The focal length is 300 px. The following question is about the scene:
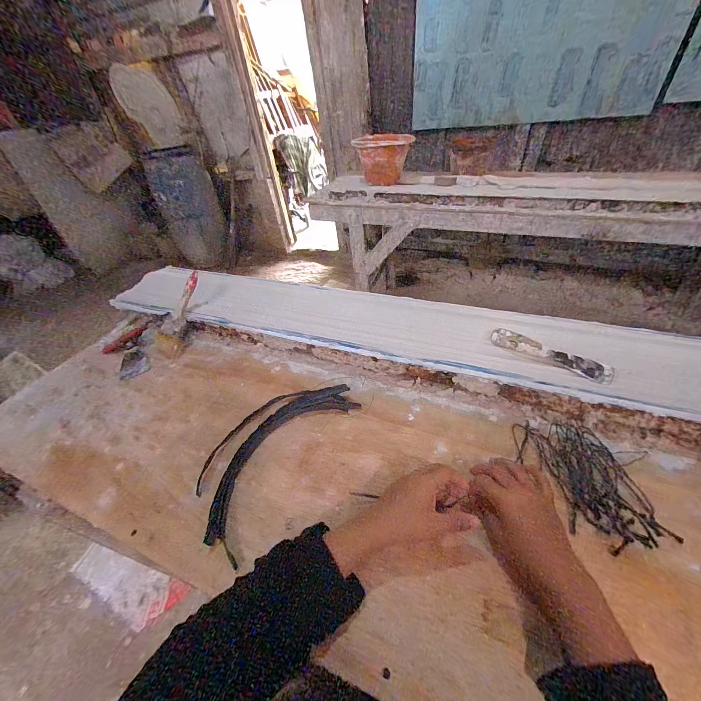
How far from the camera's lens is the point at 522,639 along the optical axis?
0.29 m

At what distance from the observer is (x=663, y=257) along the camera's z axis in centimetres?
171.1

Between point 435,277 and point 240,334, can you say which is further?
point 435,277

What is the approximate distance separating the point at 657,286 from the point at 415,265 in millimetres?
1488

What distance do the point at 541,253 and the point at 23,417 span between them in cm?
263.5

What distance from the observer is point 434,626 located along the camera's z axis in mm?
313

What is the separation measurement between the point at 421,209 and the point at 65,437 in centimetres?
132.3

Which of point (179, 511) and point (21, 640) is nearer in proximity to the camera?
point (179, 511)

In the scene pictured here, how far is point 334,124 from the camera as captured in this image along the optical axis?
1923 mm

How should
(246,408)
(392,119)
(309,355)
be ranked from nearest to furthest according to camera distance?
(246,408)
(309,355)
(392,119)

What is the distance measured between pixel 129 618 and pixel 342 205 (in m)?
1.73

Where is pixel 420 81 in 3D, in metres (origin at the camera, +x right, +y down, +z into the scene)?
(0.414, -1.582, 1.746)

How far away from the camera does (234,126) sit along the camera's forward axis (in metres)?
2.22

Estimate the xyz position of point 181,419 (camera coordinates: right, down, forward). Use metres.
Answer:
(-0.309, 0.126, 0.541)

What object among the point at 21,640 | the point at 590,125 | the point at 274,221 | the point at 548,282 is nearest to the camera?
the point at 21,640

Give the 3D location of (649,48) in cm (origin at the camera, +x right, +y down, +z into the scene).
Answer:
(138.5, -140.0, 137.5)

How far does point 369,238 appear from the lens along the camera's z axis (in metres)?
1.44

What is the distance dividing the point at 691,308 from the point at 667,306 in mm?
97

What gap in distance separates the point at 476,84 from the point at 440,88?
19.7 cm

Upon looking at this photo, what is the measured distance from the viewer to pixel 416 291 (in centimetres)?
243.5

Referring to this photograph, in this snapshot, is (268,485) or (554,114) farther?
(554,114)

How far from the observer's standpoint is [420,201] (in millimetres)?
1241

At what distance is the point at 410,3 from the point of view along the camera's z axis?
4.951 feet
